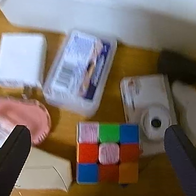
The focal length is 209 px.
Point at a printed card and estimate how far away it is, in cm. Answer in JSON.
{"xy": [79, 71], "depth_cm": 21.4}
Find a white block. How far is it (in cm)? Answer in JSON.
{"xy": [20, 59], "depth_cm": 21.4}
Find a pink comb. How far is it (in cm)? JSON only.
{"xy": [24, 117], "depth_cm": 20.7}
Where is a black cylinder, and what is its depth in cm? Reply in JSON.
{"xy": [180, 66], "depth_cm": 24.2}
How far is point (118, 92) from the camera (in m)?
0.247
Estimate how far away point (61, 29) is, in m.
0.251
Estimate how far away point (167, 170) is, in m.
0.220
